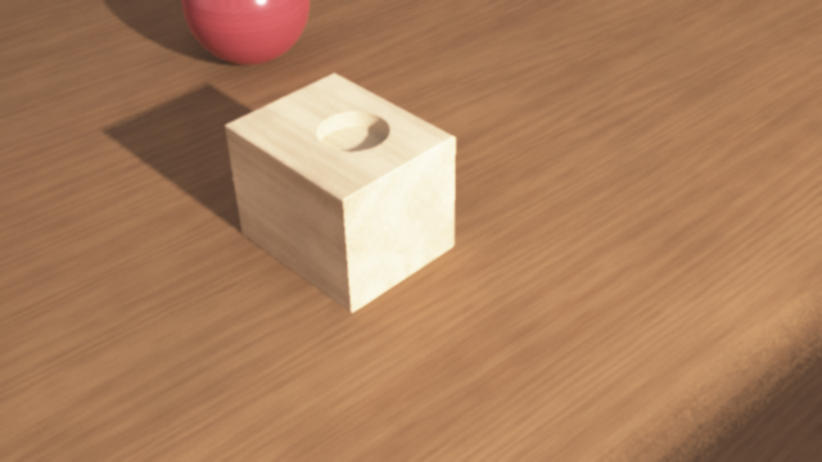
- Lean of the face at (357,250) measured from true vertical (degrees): 0
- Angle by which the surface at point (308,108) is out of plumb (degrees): 90
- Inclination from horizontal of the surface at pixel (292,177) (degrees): 89
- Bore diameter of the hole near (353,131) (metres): 0.024
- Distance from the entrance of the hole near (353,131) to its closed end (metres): 0.006
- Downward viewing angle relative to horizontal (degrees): 39
